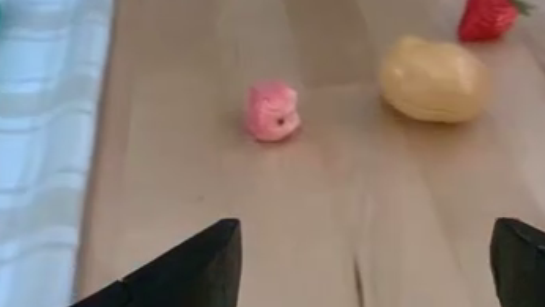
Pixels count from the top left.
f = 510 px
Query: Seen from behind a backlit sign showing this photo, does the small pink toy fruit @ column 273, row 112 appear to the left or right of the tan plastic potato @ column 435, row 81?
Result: right
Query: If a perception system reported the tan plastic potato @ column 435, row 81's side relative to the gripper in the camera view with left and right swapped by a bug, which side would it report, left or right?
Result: left
